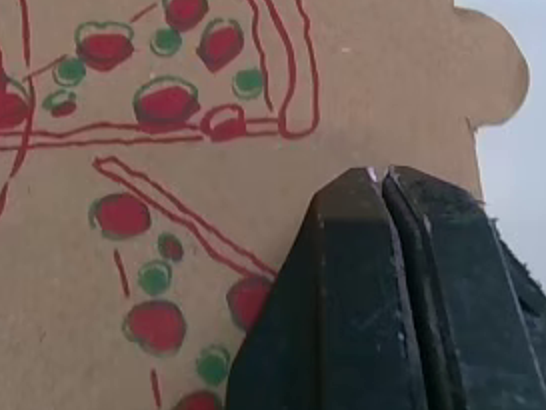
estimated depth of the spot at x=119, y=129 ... 4.3 in
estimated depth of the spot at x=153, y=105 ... 4.3 in
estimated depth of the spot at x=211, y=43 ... 4.5 in
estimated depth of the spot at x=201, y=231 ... 4.0 in
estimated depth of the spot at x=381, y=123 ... 4.2 in
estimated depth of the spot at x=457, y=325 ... 2.6 in
